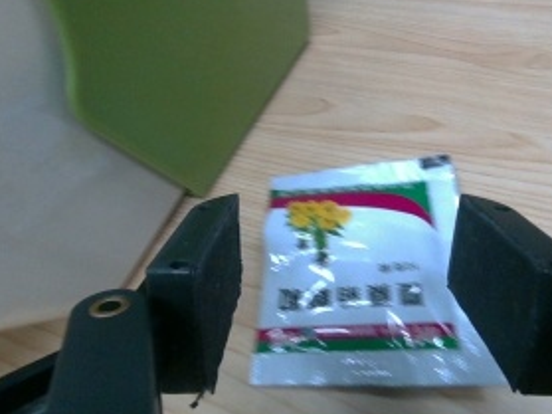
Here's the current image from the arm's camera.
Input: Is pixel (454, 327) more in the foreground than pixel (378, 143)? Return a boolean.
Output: True
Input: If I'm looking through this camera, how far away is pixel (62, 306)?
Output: In camera coordinates, pixel (62, 306) has a depth of 130 mm.
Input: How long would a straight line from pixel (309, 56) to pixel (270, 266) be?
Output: distance from pixel (309, 56) to pixel (270, 266) is roughly 133 mm
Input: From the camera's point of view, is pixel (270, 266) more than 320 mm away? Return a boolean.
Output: False
